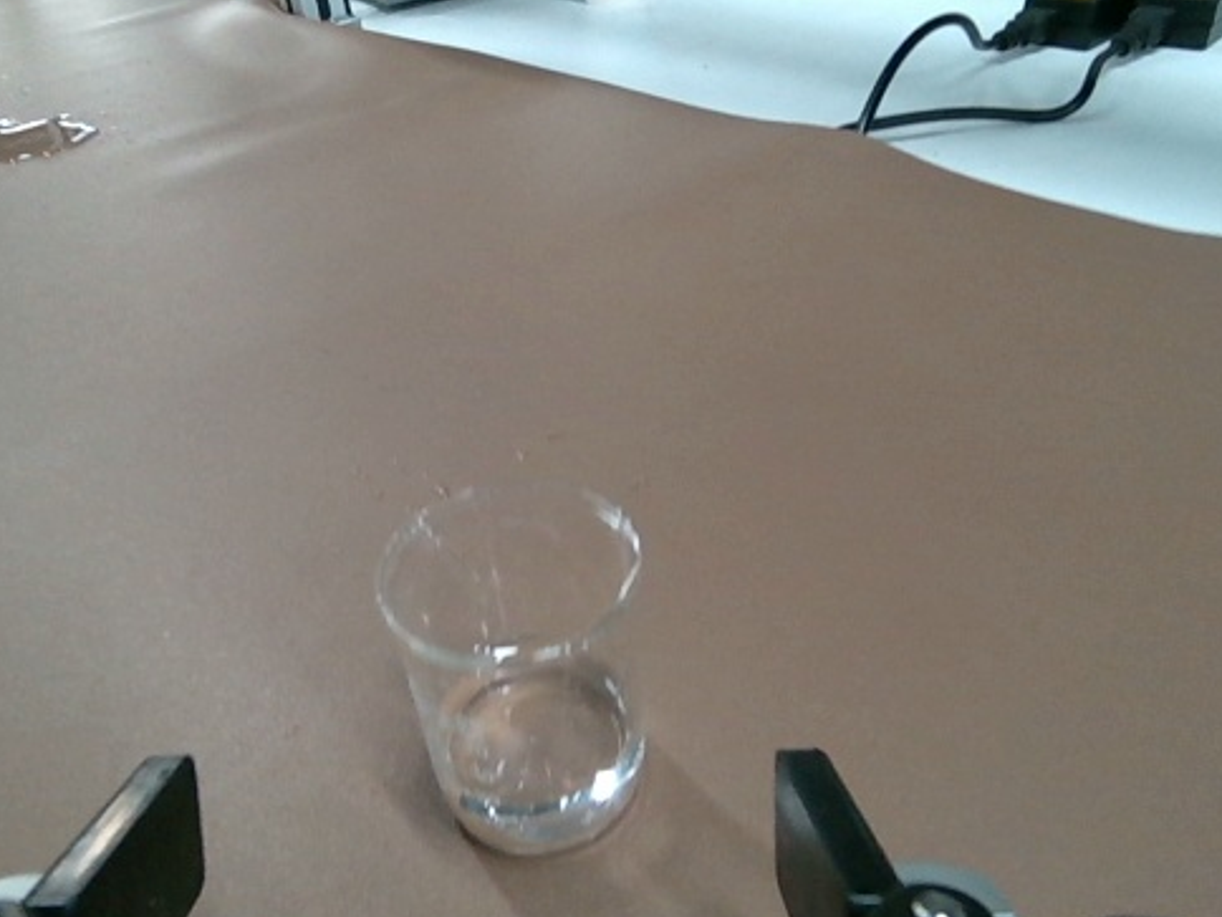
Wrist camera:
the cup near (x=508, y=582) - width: 2 in
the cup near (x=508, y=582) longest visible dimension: 3 in
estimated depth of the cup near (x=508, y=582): 9 in
